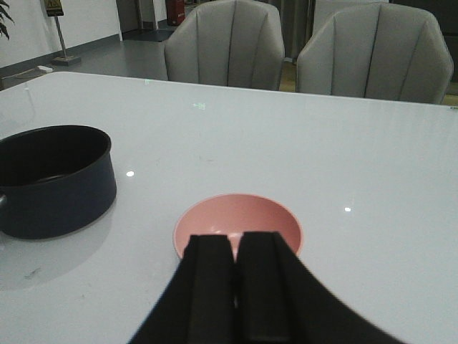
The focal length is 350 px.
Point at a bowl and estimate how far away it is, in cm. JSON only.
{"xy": [231, 214], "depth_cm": 42.2}
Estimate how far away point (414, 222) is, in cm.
46.4
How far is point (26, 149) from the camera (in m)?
0.51
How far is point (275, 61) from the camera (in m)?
1.25
